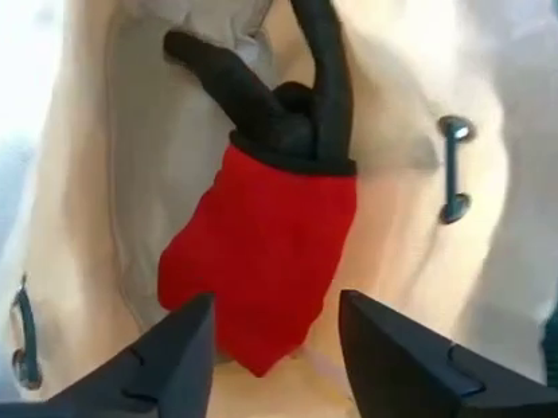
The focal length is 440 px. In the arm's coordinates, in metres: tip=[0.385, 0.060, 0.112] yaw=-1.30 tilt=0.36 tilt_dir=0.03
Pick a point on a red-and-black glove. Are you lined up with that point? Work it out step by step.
Red-and-black glove: at (253, 253)
Spot straight below the gripper: (260, 290)
Gap right in the picture ~ -0.003 m
Gap up in the picture ~ 0.013 m
Picture right, in the arm's axes = (cos(yaw), sin(yaw)) = (cos(-1.30), sin(-1.30)) = (0.267, -0.964)
Picture up, in the arm's axes = (-sin(yaw), cos(yaw)) = (0.964, 0.267)
Move = gap right * picture right + gap up * picture up = -0.003 * (0.267, -0.964) + 0.013 * (0.964, 0.267) = (0.012, 0.006) m
Goal = tip + move = (0.385, 0.060) + (0.012, 0.006) = (0.397, 0.066) m
Distance to move = sqrt(0.012**2 + 0.006**2) = 0.013 m
Lined up (within 0.02 m)? 0.013 < 0.02, so yes
